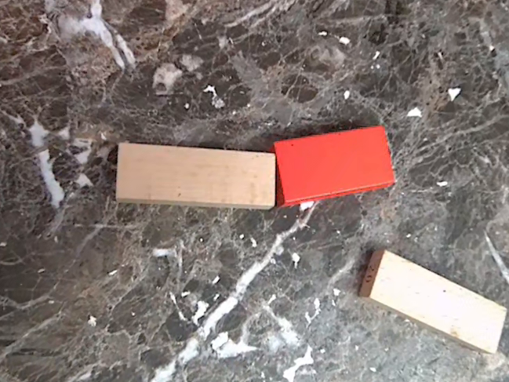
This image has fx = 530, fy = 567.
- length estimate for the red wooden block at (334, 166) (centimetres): 6
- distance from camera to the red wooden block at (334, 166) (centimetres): 27
